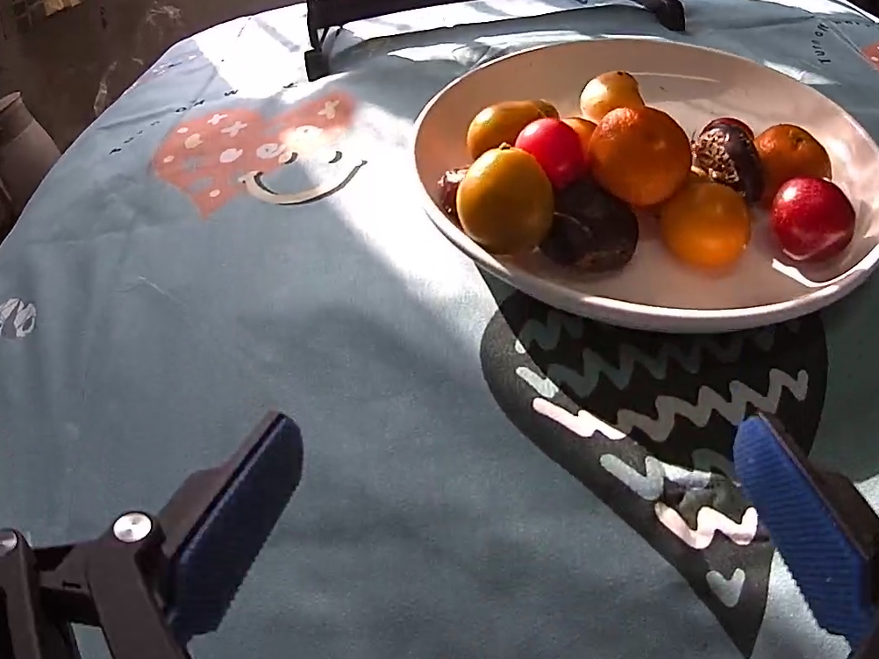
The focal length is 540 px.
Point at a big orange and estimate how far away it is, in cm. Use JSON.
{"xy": [639, 154], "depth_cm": 21.5}
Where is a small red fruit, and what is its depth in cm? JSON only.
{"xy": [551, 148], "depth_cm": 22.8}
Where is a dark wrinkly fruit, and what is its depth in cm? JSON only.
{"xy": [589, 236], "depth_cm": 21.5}
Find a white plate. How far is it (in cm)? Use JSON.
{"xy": [863, 196], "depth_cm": 24.0}
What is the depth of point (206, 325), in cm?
22.3
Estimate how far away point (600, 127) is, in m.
0.225
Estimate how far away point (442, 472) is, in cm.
17.4
